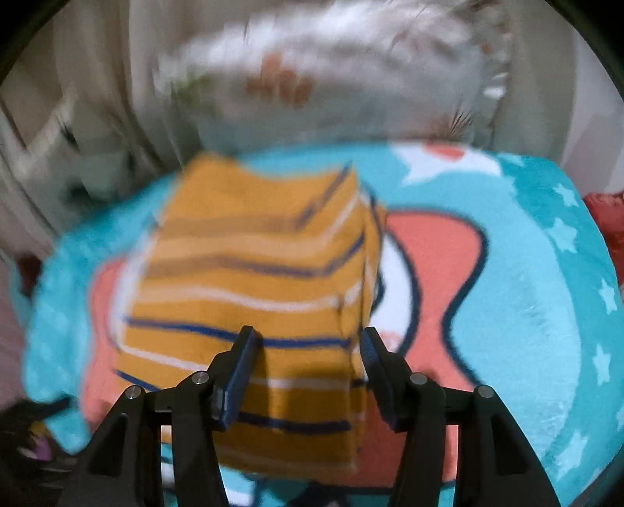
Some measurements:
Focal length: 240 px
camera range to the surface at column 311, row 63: 20.0 centimeters
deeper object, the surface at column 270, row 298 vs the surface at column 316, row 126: the surface at column 316, row 126
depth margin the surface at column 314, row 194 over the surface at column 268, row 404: 8.1 centimeters
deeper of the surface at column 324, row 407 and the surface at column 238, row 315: the surface at column 238, row 315
